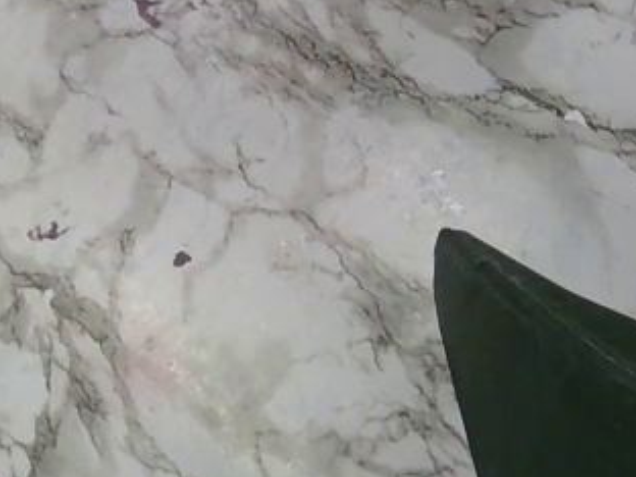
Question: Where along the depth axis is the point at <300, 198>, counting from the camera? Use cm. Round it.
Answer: 37cm

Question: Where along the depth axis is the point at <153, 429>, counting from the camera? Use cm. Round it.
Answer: 37cm

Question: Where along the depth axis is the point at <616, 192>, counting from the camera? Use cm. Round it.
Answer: 33cm

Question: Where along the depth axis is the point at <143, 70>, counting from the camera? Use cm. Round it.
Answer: 42cm

